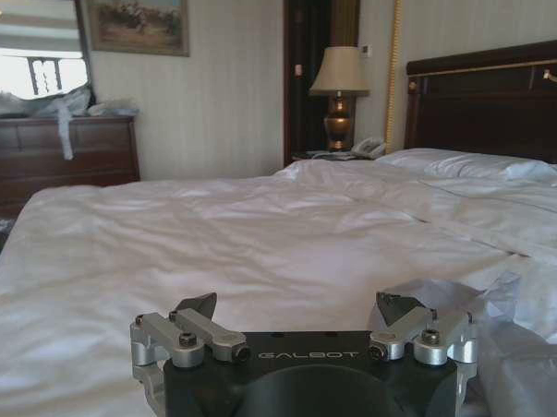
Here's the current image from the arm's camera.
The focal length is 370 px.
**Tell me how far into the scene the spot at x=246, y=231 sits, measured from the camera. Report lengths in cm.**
Roughly 96.1 cm from the viewpoint.

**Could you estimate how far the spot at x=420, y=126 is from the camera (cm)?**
It's 229.7 cm away.

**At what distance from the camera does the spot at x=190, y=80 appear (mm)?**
Maybe 3429 mm.

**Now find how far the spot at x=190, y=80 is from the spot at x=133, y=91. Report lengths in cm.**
53.0 cm

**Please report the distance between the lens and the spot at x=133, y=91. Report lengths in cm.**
Close to 322.5 cm.

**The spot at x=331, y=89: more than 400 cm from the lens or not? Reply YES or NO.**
NO

